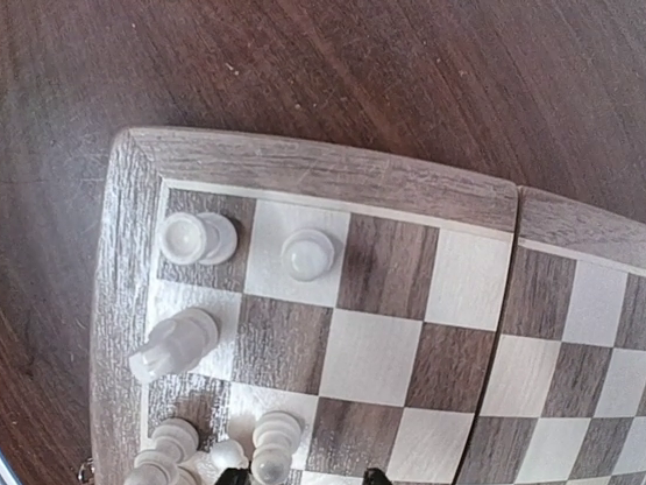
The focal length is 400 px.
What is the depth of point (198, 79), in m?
0.145
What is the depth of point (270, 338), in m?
0.127
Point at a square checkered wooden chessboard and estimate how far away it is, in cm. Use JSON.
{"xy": [374, 350], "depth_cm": 12.6}
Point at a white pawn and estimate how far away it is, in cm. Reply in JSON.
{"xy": [182, 338], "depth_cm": 10.1}
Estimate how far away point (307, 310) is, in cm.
12.6
